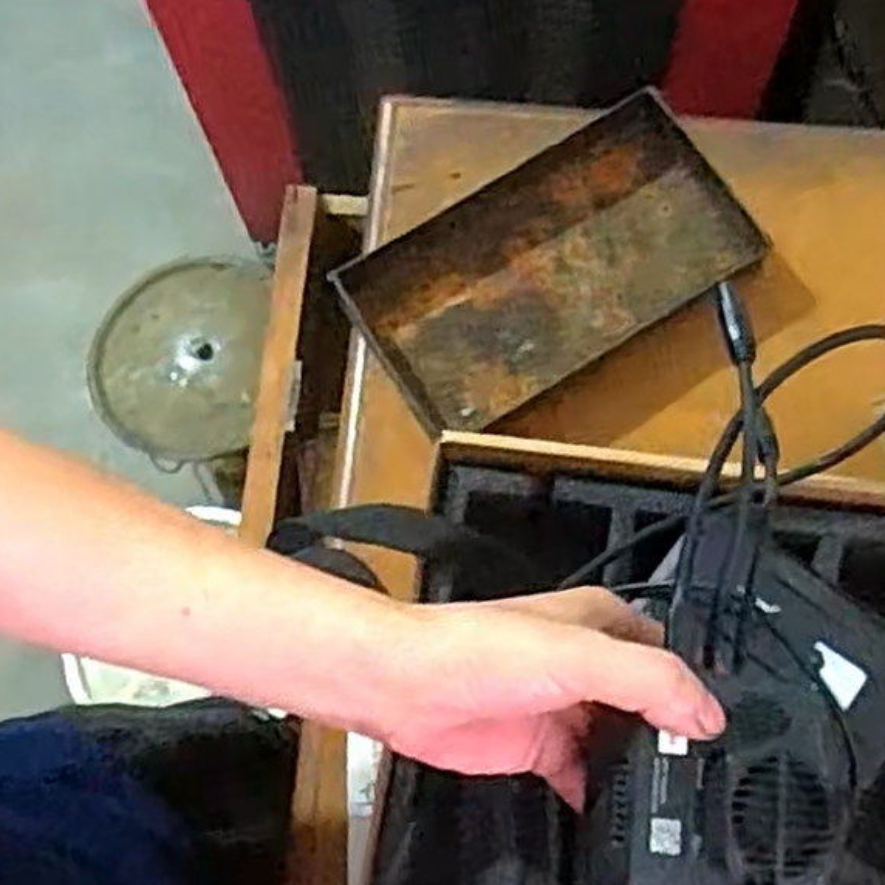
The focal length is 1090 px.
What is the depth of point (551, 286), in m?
0.619
